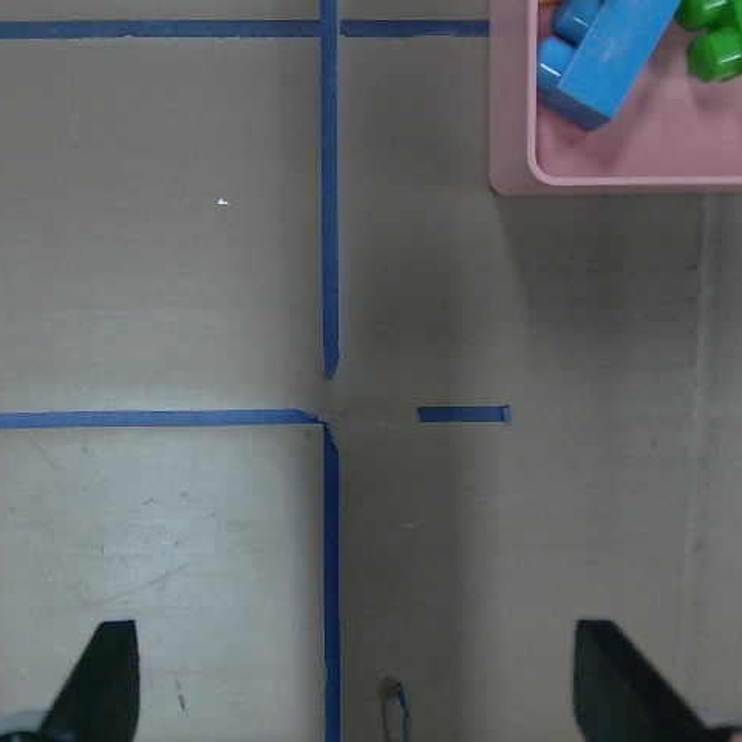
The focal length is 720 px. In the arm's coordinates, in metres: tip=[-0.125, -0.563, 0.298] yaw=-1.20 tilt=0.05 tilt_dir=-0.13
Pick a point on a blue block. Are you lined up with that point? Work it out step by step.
Blue block: at (603, 53)
Spot straight below the gripper: (316, 431)
Gap right in the image ≈ 0.165 m
Gap up in the image ≈ 0.220 m
Image right, in the arm's axes = (cos(yaw), sin(yaw)) = (cos(-1.20), sin(-1.20)) = (0.362, -0.932)
Image up, in the arm's axes = (-sin(yaw), cos(yaw)) = (0.932, 0.362)
Move = gap right × image right + gap up × image up = 0.165 × (0.362, -0.932) + 0.220 × (0.932, 0.362) = (0.265, -0.074) m
New position = tip + move = (-0.125, -0.563) + (0.265, -0.074) = (0.140, -0.637) m
Distance to move = √(0.265² + (-0.074)²) = 0.275 m
Lined up (within 0.02 m)? 0.275 ≥ 0.02, so no
